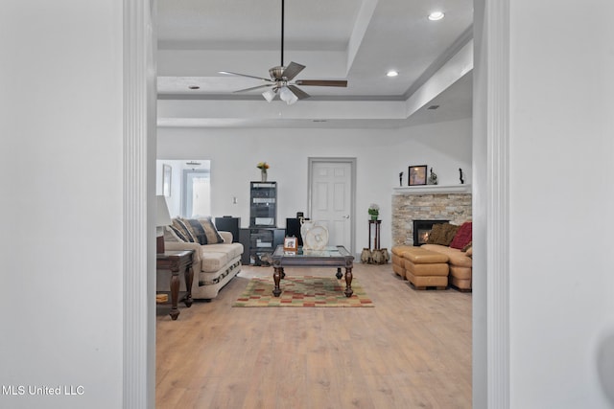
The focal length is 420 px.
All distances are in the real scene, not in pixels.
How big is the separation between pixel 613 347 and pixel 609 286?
0.21 m

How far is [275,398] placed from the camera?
2.35 meters

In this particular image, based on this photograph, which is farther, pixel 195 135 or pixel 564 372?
pixel 195 135

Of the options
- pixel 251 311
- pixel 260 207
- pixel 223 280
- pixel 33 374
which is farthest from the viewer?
pixel 260 207

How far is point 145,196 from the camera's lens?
4.78ft

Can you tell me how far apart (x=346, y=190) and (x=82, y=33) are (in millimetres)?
7106

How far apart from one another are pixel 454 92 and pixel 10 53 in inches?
202

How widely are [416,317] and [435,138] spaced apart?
4380 millimetres

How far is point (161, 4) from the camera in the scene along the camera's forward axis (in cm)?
427

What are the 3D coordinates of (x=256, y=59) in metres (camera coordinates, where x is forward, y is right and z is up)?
(5.56, -0.66, 1.91)

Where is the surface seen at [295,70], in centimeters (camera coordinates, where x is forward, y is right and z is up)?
(400, -10, 127)

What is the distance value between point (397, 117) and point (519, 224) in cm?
602

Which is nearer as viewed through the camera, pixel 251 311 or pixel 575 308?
pixel 575 308

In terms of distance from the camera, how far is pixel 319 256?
499 cm

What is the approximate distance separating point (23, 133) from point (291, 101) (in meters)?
3.35

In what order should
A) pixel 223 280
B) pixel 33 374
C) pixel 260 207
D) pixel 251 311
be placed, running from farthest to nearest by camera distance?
pixel 260 207, pixel 223 280, pixel 251 311, pixel 33 374

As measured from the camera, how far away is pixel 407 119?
7.26 m

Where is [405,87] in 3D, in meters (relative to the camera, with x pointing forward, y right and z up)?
(6.42, 1.50, 1.78)

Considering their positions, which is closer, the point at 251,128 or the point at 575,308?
the point at 575,308

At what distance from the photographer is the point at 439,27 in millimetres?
4137

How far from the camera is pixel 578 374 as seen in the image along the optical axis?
145 cm

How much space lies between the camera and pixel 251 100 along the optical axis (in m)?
7.24

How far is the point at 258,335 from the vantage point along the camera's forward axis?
354 cm
